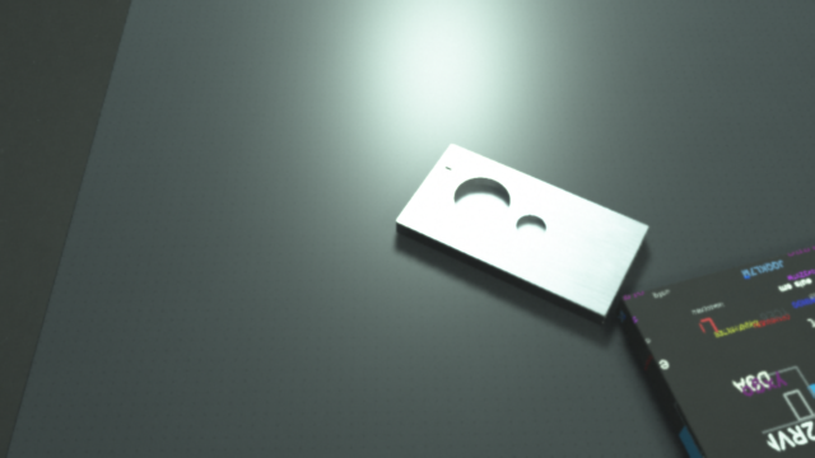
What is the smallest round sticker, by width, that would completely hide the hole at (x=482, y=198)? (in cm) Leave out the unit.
5.1
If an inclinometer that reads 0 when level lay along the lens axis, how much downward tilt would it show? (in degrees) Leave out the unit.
53
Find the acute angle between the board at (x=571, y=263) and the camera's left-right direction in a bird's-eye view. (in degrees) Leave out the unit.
29
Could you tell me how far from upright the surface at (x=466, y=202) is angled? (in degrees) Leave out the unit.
90
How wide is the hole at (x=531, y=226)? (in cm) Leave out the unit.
2.7
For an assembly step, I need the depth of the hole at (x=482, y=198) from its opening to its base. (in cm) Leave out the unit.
1.1
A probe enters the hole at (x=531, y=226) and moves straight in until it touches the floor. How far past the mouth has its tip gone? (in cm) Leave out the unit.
0.6
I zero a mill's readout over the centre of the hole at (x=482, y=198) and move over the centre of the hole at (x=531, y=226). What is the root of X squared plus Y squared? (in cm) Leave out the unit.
5.0
